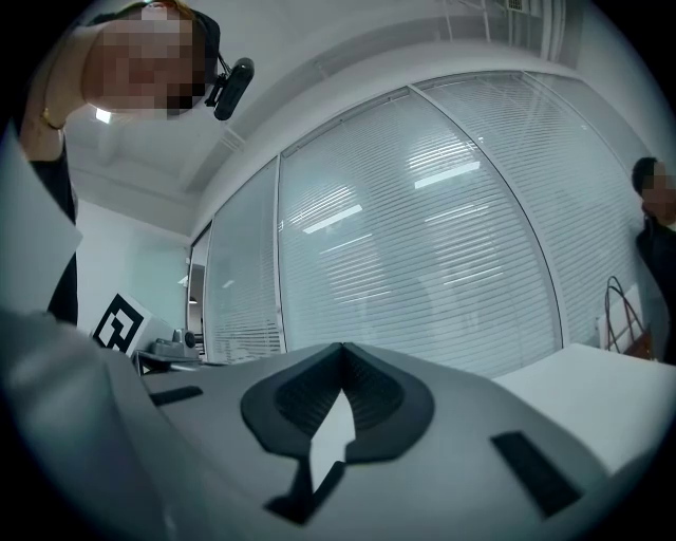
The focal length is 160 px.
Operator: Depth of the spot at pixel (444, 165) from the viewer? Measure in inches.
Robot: 20.6
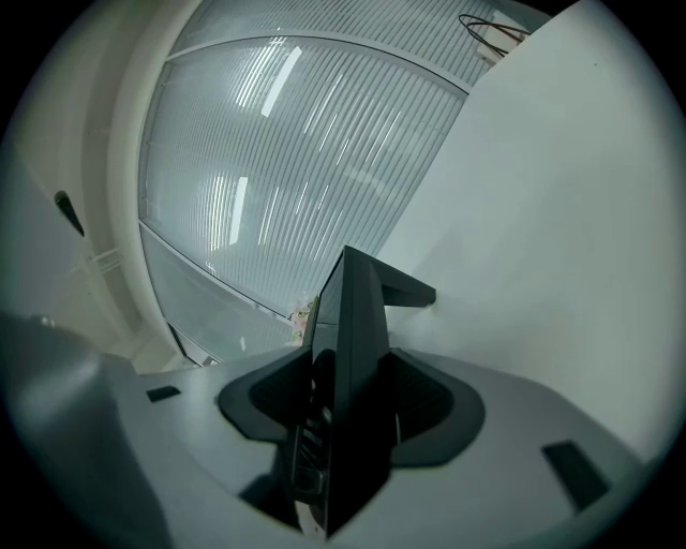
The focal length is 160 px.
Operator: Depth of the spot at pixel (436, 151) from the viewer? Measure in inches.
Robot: 14.8
